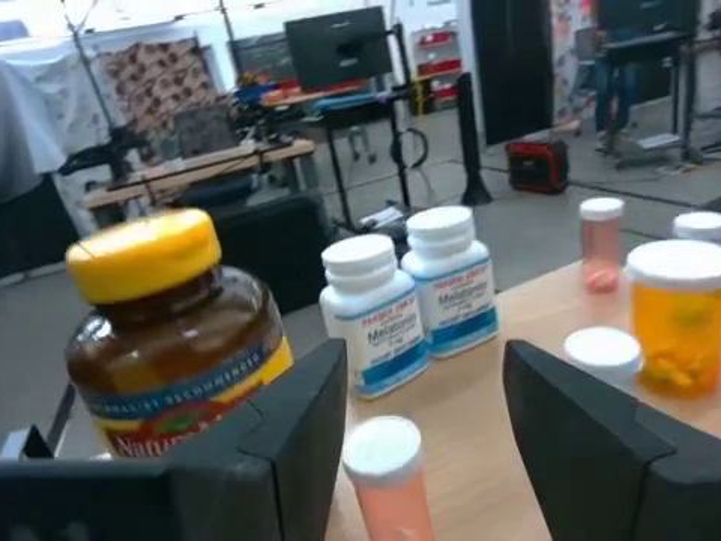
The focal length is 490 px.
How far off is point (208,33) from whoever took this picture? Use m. 4.27 m.
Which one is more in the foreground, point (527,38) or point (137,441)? Point (137,441).
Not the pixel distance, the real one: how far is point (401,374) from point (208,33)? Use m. 4.70 m.
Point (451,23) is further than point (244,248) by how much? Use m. 2.01 m.
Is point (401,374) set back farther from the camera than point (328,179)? No.
